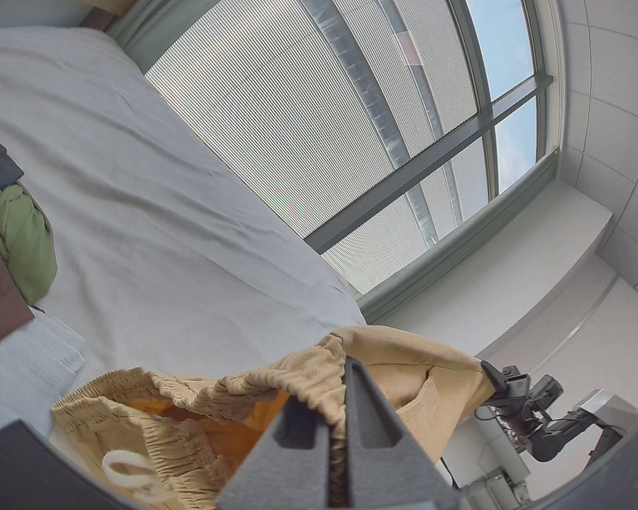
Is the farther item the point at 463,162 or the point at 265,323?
the point at 463,162

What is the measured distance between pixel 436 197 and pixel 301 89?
1231 mm

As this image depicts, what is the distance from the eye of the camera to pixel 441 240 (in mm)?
1796

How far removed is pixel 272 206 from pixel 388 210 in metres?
0.783

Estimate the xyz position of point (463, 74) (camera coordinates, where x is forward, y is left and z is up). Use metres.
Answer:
(1.095, -0.971, 1.214)

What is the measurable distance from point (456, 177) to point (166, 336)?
193.0 cm

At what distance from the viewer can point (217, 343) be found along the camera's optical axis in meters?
0.364

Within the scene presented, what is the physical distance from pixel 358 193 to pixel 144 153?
1.269 m

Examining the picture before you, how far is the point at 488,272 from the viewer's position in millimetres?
1792

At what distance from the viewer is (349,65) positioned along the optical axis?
94.8 cm

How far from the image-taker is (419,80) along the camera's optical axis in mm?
1075

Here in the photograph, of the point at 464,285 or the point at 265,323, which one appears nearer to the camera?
the point at 265,323

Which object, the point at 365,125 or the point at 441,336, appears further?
the point at 441,336

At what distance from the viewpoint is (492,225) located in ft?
5.901

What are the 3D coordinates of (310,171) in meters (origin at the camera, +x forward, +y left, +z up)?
(1.290, 0.051, 0.489)

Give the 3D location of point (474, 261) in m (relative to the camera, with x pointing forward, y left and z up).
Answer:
(1.918, -1.483, -0.083)

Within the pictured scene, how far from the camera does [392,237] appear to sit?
1.693m

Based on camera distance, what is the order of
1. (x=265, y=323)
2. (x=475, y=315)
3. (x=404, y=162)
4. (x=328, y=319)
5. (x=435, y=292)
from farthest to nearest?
(x=435, y=292), (x=475, y=315), (x=404, y=162), (x=328, y=319), (x=265, y=323)

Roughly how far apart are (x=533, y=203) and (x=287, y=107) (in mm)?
2542

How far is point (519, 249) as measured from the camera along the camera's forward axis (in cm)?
170.8

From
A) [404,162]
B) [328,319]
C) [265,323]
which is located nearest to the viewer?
[265,323]

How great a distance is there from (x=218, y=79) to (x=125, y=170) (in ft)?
2.577

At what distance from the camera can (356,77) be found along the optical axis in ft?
3.270
